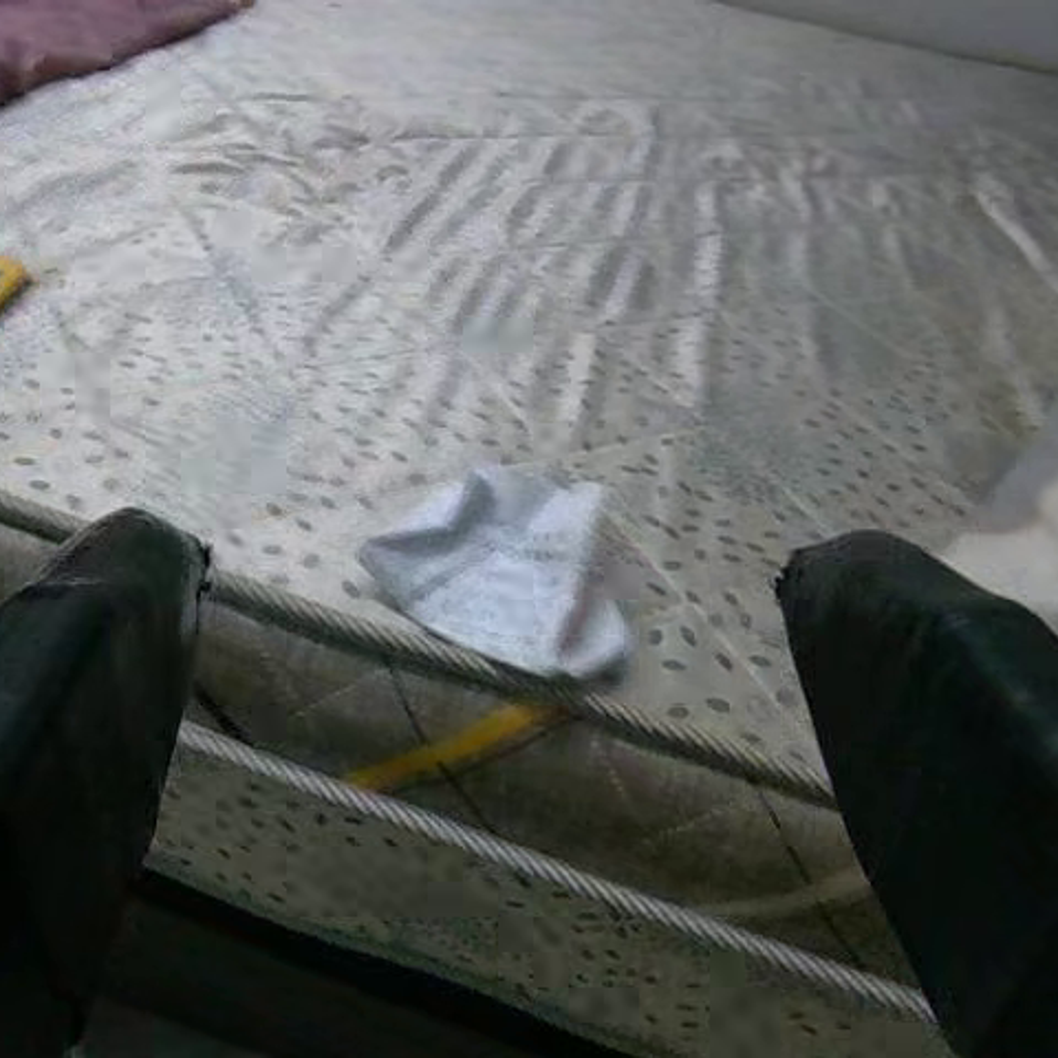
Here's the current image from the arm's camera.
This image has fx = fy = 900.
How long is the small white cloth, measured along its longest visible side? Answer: 0.119 m
